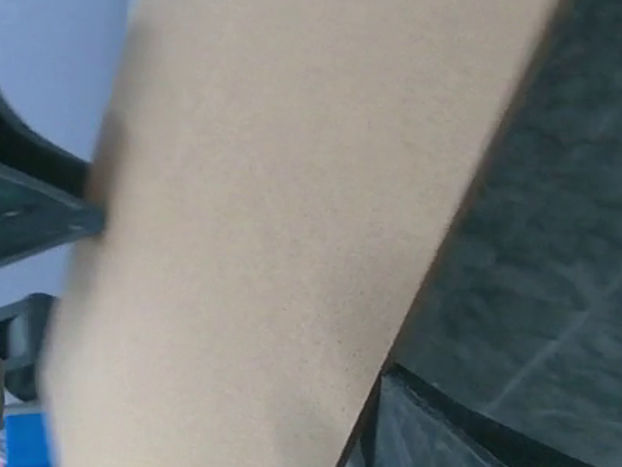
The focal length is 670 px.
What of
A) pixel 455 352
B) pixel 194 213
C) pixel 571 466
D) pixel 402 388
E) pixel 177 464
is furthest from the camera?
pixel 455 352

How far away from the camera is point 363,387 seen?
0.133 meters

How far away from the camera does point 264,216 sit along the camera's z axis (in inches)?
7.23

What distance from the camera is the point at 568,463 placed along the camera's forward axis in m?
0.088

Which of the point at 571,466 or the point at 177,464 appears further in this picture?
the point at 177,464

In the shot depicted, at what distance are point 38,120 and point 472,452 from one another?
30.56 inches

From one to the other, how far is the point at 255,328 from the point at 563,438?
0.394ft

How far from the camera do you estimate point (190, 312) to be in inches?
8.58

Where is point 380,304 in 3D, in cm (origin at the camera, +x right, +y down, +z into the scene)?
(1.3, 1.4, 13.5)

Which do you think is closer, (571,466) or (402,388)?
(571,466)

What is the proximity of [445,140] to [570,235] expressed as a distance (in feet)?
0.403

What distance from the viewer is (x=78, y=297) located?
360 mm

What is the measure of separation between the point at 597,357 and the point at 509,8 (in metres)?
0.140

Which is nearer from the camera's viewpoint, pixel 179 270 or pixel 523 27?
pixel 523 27

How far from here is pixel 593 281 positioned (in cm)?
22.7

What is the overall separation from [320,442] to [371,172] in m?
0.058

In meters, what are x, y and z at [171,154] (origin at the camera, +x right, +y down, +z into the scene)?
(-0.055, -0.031, 0.261)

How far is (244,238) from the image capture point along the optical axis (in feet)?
0.633

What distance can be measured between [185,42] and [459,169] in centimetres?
17.7

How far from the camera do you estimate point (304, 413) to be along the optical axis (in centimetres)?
15.1

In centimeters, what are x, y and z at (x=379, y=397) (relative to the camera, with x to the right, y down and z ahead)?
(1.2, 3.1, 12.6)

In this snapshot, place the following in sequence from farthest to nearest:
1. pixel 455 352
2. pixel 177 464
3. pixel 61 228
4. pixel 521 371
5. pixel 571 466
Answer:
1. pixel 61 228
2. pixel 455 352
3. pixel 521 371
4. pixel 177 464
5. pixel 571 466

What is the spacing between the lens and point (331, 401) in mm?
143
